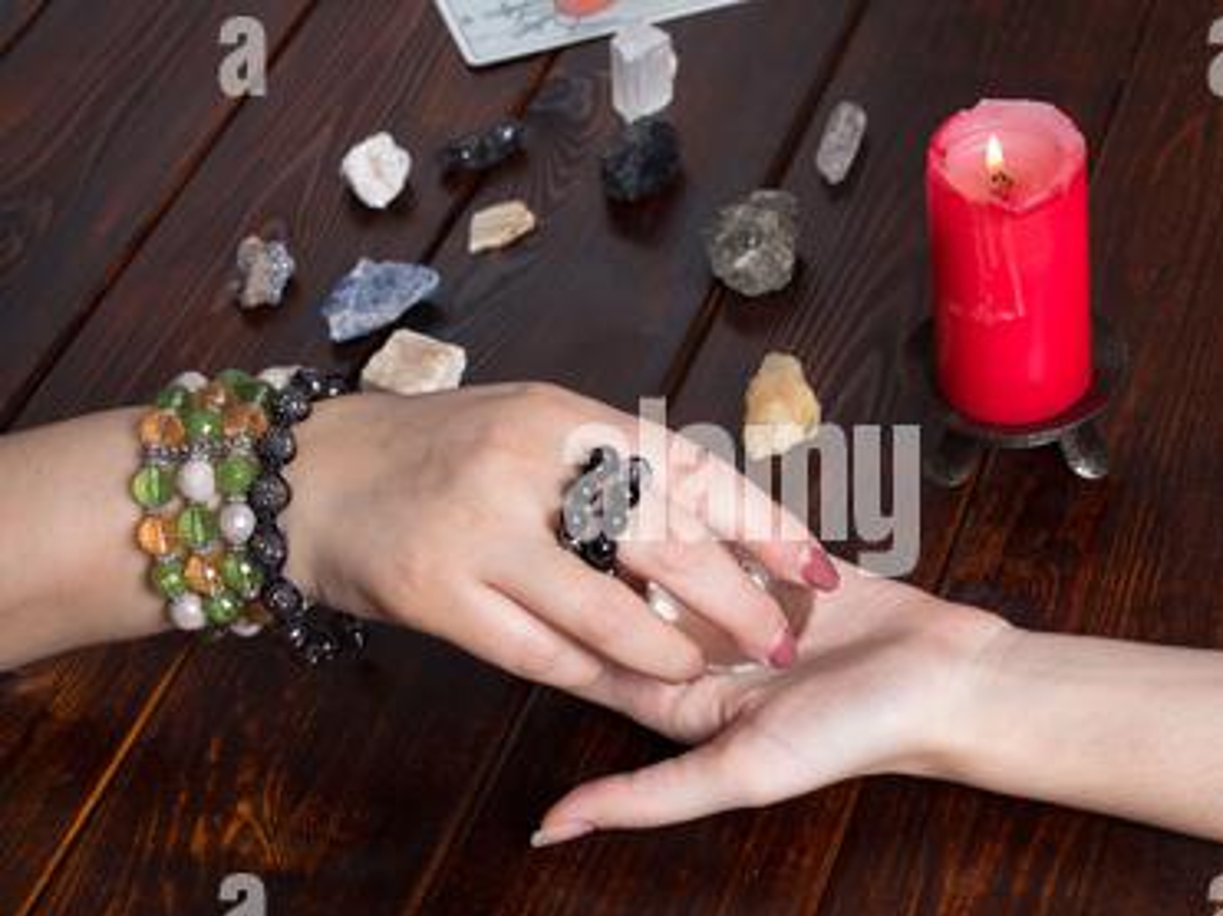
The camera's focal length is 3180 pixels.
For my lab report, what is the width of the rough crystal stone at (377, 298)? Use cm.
2.4 cm
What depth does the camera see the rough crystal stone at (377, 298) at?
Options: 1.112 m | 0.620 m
1.112 m
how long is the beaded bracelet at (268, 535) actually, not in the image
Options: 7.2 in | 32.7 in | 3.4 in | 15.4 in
3.4 in
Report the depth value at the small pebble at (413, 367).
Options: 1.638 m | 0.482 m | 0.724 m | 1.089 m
1.089 m
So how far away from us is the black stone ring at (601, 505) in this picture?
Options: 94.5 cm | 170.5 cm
94.5 cm
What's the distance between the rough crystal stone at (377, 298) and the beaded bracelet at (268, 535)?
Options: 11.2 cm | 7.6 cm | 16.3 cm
16.3 cm
